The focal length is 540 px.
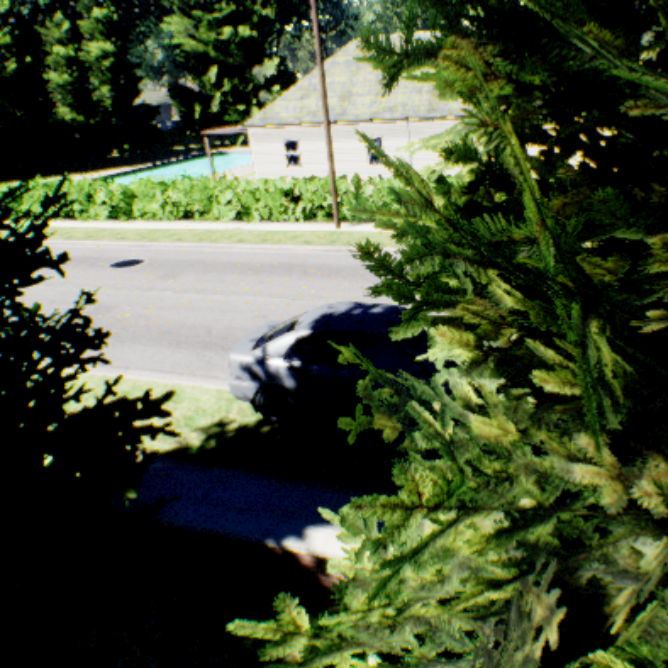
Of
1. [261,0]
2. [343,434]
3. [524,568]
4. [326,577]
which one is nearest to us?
[524,568]

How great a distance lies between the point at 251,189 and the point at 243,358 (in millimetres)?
14626

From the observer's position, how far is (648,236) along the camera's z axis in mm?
1292

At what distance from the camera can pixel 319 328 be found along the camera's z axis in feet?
28.0

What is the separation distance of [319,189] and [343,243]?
3654mm

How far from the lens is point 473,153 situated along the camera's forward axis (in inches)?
72.7

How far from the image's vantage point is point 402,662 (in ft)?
9.81

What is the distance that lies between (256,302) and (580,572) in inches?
498

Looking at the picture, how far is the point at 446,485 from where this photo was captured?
2.09 meters

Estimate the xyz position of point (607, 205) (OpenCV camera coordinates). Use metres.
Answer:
(0.66, -0.31, 1.22)

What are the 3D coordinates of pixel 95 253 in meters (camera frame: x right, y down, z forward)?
(-8.65, -3.06, 21.11)

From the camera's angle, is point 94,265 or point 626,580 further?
point 94,265

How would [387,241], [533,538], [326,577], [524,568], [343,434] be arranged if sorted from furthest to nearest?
1. [387,241]
2. [343,434]
3. [326,577]
4. [524,568]
5. [533,538]

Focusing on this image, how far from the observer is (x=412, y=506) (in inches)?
81.5

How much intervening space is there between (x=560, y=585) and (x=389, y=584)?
91 cm

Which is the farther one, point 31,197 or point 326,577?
point 31,197

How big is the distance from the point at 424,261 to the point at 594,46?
0.59 metres

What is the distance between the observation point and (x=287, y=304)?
46.7ft

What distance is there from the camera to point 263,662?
5.66m

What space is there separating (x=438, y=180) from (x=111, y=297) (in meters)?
15.1

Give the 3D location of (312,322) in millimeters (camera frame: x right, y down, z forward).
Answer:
(-298, -199, 8750)

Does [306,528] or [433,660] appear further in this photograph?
[306,528]

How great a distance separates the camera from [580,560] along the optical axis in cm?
250
